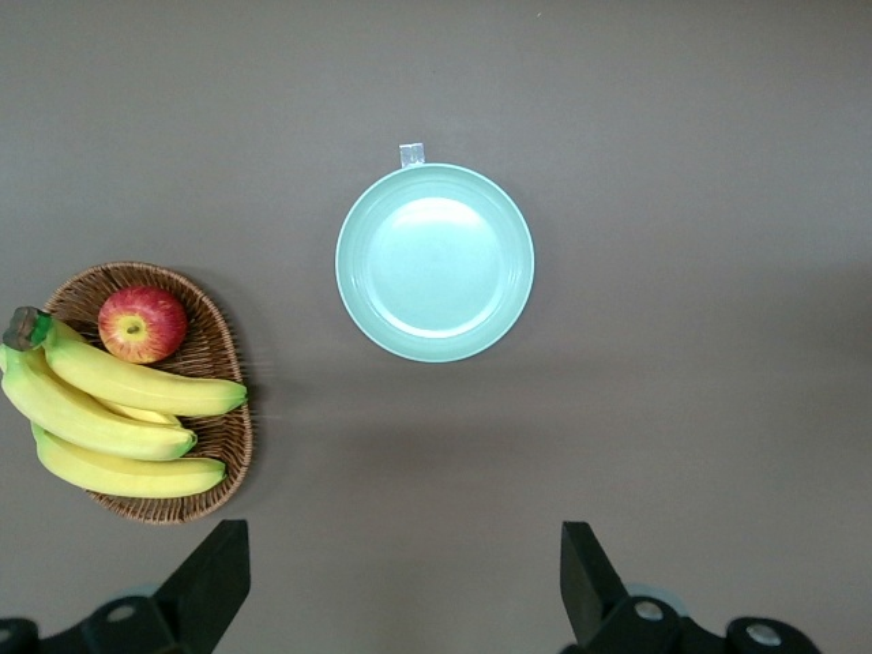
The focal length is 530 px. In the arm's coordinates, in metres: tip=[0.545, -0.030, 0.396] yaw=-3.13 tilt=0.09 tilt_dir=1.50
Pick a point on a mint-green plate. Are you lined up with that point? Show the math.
Mint-green plate: at (433, 251)
Going straight down, the gripper lands at: (433, 325)
Error right in the image ~ 0.002 m
Error up in the image ~ 0.076 m
Image right, in the arm's axes = (cos(yaw), sin(yaw)) = (cos(-3.13), sin(-3.13)) = (-1.000, -0.012)
Image up, in the arm's axes = (-sin(yaw), cos(yaw)) = (0.012, -1.000)
Move = error right * image right + error up * image up = 0.002 * (-1.000, -0.012) + 0.076 * (0.012, -1.000) = (-0.001, -0.076) m
Target = tip + move = (0.545, -0.030) + (-0.001, -0.076) = (0.544, -0.106) m
Distance to move = sqrt((-0.001)**2 + (-0.076)**2) = 0.076 m
Lined up (within 0.02 m)? 0.076 >= 0.02, so no
